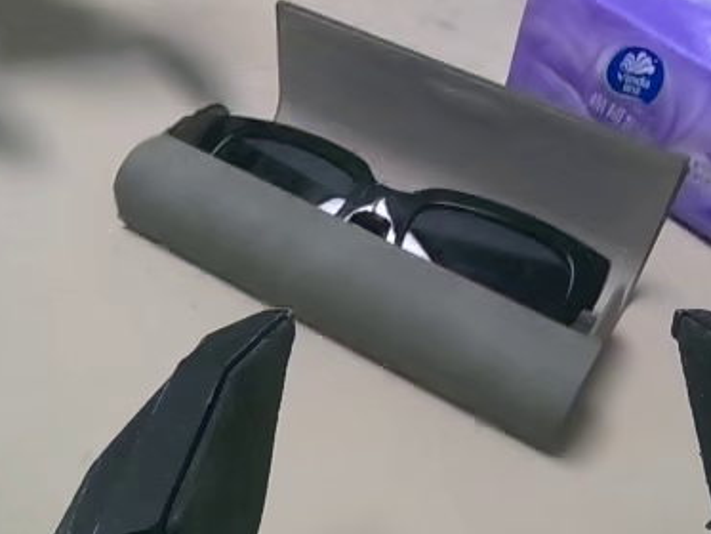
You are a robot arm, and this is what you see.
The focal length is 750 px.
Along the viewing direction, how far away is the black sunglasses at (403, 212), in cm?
Around 22.9 centimeters.
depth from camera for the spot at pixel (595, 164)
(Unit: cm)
24.5 centimeters from the camera.
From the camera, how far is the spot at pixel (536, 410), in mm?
193 millimeters from the camera.
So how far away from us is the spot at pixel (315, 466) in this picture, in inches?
The spot at pixel (315, 466) sits about 7.2 inches away.
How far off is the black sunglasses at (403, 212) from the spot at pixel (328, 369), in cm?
Around 5.4 centimeters, point to point.
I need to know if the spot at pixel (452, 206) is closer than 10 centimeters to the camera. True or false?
false
